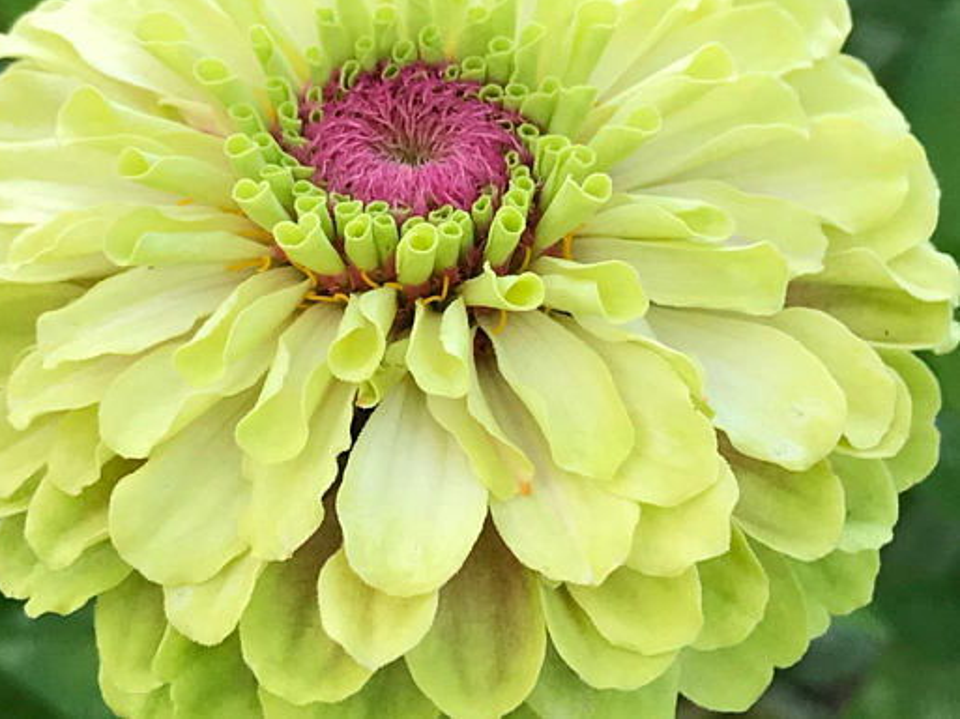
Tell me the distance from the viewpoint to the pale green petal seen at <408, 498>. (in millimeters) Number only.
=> 166
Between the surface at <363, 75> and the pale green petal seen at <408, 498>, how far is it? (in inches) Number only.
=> 1.8
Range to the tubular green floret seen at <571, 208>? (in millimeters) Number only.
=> 175
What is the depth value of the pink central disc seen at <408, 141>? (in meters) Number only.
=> 0.190
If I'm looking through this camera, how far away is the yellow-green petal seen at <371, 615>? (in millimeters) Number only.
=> 165
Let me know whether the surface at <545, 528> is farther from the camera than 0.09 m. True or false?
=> true
